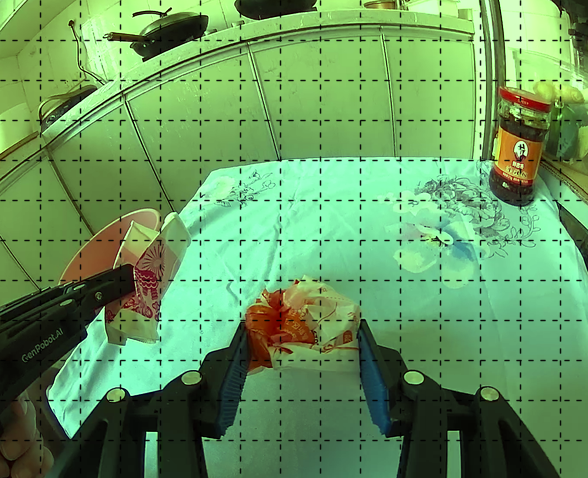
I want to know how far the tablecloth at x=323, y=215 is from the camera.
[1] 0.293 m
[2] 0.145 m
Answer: [1] 0.293 m
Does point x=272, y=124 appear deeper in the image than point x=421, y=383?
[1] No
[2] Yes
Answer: [2] Yes
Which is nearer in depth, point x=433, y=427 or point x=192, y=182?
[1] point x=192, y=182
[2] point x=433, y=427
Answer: [2] point x=433, y=427
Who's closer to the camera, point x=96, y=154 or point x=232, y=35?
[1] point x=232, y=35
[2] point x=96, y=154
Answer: [1] point x=232, y=35
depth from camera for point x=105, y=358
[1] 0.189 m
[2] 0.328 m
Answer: [1] 0.189 m
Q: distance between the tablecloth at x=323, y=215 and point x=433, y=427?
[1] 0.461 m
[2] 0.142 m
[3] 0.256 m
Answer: [3] 0.256 m
